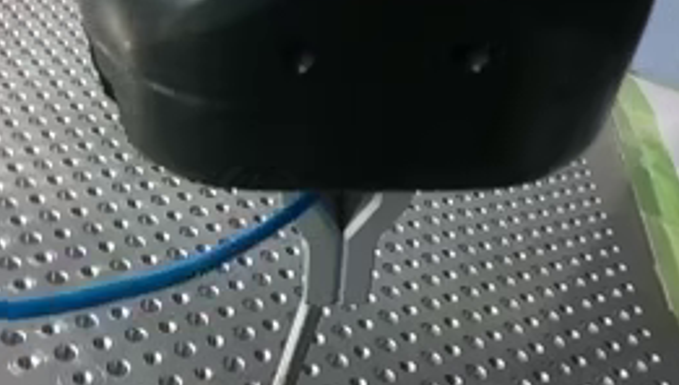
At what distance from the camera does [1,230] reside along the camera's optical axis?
1.083 feet

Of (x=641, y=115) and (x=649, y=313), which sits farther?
(x=641, y=115)

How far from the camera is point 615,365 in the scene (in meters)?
0.373

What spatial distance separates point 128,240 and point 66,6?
285mm

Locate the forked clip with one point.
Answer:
(352, 243)

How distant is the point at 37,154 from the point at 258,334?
158 mm

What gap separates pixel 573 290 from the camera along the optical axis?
1.386 ft

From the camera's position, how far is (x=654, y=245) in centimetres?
49.5

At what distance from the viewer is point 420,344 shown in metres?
0.345

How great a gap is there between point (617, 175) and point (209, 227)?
0.325 m

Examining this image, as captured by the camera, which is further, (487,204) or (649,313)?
(487,204)

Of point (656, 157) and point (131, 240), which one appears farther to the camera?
point (656, 157)

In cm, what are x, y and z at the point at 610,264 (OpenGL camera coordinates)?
(15.2, -4.1, -45.9)

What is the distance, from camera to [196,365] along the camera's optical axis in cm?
29.4

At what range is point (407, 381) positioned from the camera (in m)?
0.321

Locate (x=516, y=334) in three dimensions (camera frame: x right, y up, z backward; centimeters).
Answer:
(8.2, -6.6, -37.3)

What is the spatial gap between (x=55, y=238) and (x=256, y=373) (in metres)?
0.111

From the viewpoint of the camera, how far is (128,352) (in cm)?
29.0
